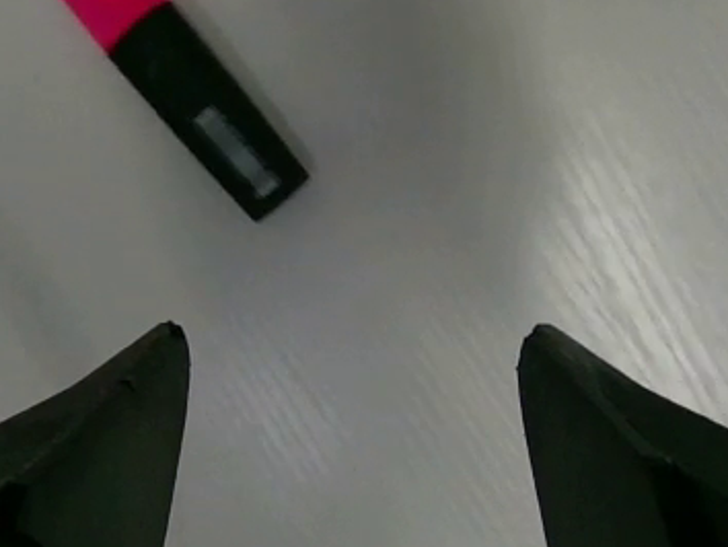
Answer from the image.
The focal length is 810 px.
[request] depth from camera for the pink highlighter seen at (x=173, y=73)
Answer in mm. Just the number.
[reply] 251
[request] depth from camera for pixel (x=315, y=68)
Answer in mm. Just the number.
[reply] 258
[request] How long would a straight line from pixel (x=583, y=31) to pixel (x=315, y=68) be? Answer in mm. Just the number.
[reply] 85
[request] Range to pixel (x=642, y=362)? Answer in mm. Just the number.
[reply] 265
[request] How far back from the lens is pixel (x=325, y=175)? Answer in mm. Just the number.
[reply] 265
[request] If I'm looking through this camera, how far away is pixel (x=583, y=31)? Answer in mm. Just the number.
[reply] 245
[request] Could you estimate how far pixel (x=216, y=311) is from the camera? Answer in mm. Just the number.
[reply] 280
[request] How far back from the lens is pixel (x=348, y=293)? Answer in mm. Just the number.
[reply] 273
